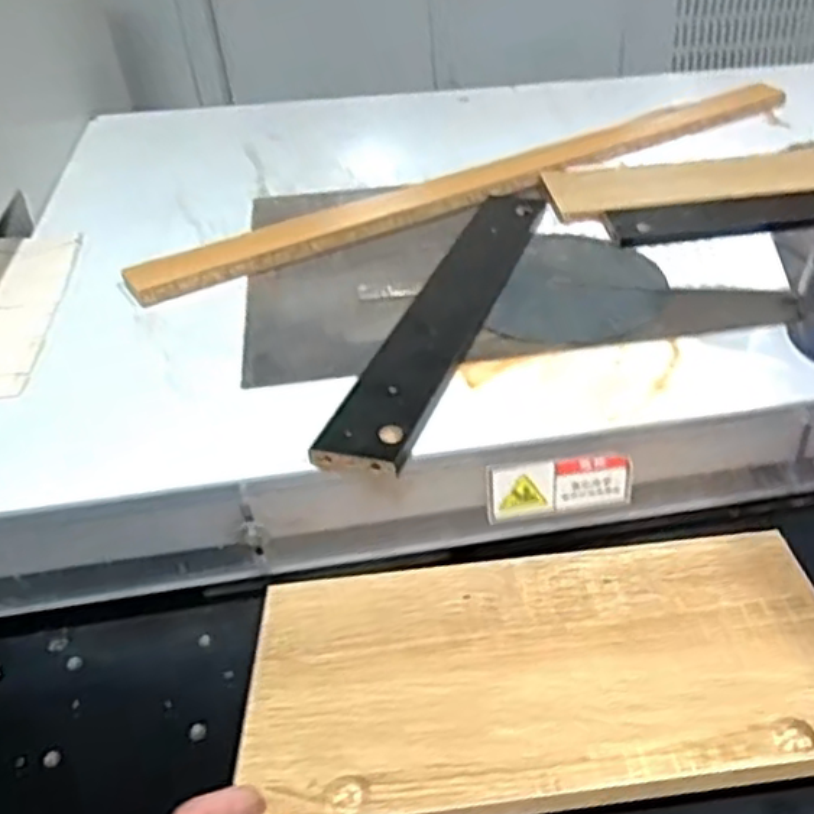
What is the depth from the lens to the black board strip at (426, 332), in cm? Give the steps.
Edges: (537, 193), (346, 466)
Physical size across the view ≈ 26.3 cm
Size in the image = √((537 − 346)² + (466 − 193)²) = 333 px
Focal length ≈ 890 px
Depth = focal length × physical size ÷ size in the image = 890 × 26.3 ÷ 333 = 70.3 cm
